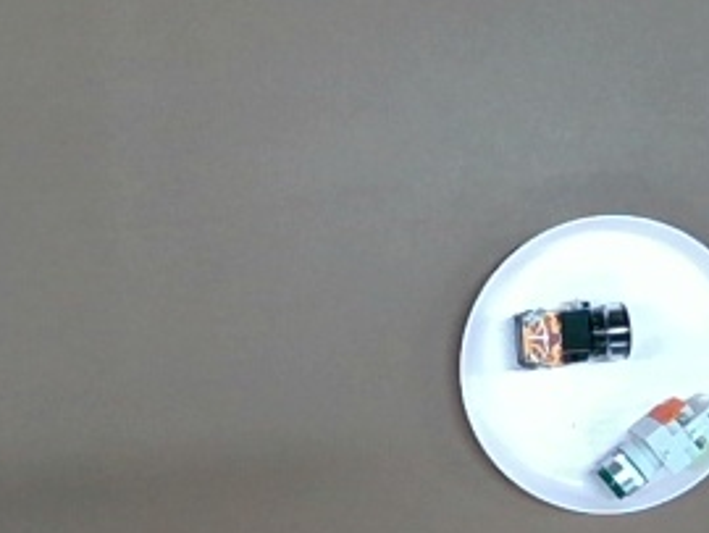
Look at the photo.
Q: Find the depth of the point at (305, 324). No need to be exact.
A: Maybe 641 millimetres.
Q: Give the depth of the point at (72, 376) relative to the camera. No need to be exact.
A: It's roughly 640 millimetres from the lens.
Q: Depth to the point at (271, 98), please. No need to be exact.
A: Maybe 642 millimetres.
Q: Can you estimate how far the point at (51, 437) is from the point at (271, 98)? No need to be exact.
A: That's roughly 255 millimetres.
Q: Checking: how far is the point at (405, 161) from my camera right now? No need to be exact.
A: 643 millimetres.
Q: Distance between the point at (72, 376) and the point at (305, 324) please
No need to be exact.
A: I get 152 millimetres.
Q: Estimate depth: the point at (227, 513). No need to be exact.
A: Maybe 639 millimetres.
